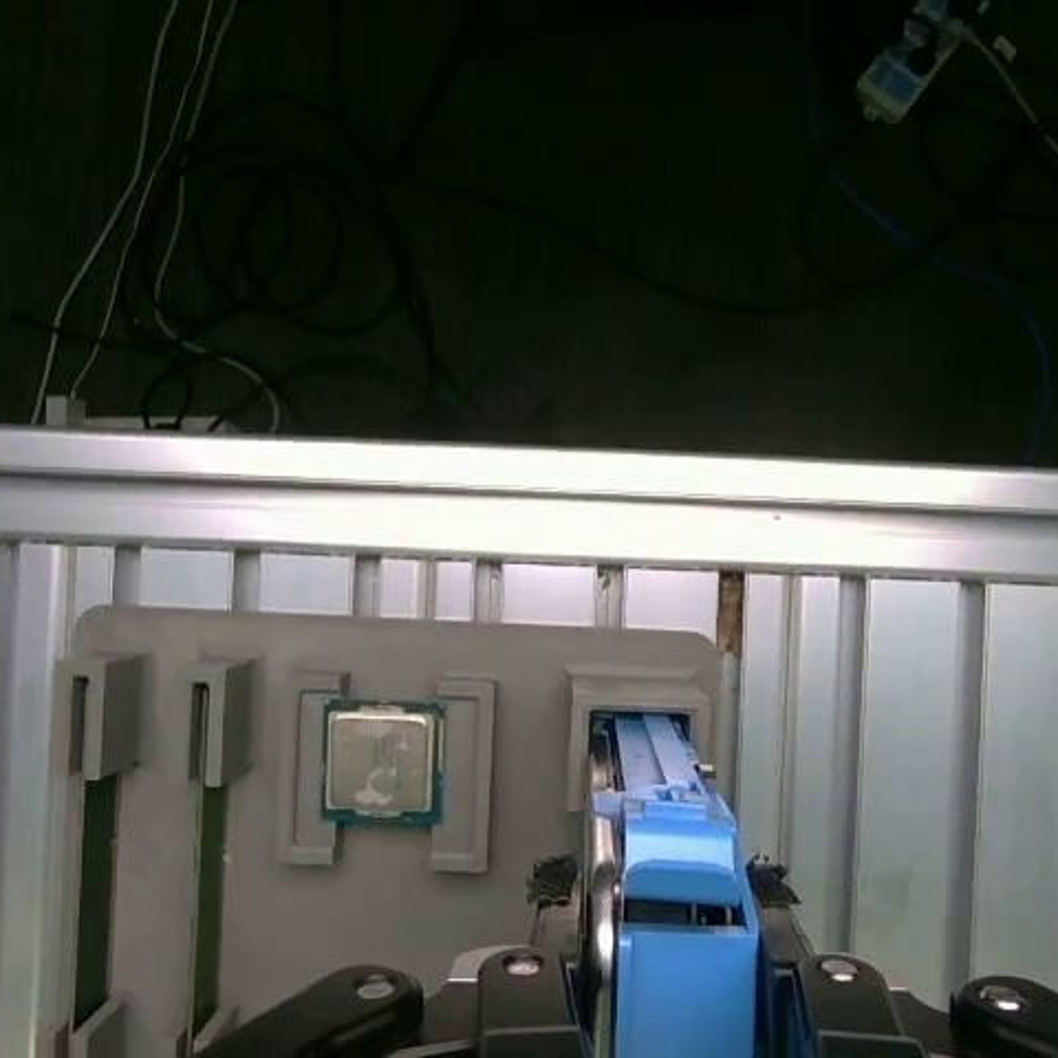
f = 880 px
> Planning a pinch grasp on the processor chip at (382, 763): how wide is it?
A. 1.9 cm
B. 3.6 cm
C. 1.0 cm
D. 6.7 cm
B.
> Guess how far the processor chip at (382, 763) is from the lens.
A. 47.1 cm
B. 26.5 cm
B.
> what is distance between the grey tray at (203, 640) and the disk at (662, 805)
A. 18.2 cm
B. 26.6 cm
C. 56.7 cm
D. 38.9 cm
A.
